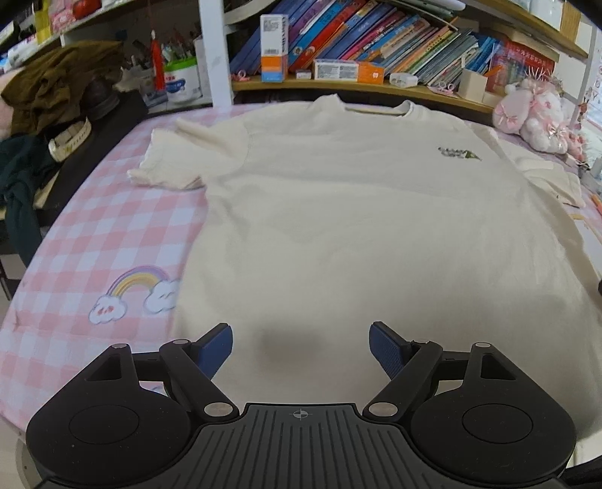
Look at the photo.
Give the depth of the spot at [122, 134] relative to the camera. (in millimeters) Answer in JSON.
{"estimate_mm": 426}
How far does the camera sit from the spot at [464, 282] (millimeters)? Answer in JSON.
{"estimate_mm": 216}
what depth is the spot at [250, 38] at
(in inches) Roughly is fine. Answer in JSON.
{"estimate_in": 18}
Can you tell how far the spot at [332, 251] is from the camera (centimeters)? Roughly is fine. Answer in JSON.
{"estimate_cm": 24}
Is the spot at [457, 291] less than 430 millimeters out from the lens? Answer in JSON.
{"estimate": true}
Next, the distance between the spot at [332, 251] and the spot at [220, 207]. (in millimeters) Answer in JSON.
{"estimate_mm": 117}
